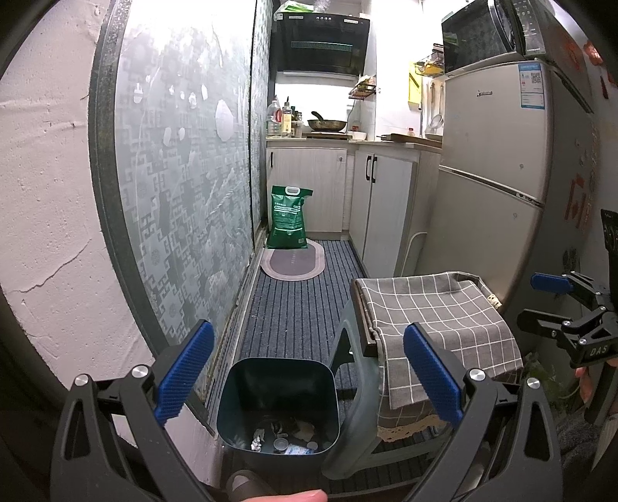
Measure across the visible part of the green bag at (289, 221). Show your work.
True size ≈ 41.8 cm
Edges: (287, 248), (292, 187)
Size in the image = √((292 - 287)² + (248 - 187)²) = 61 px
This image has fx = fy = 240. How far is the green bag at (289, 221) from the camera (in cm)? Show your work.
Depth = focal length × true size / size in the image = 240 × 41.8 / 61 = 164.5 cm
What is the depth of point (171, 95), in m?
0.316
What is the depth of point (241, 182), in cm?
94.5
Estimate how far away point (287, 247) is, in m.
1.605
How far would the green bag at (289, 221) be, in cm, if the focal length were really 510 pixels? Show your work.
Depth = focal length × true size / size in the image = 510 × 41.8 / 61 = 349.5 cm
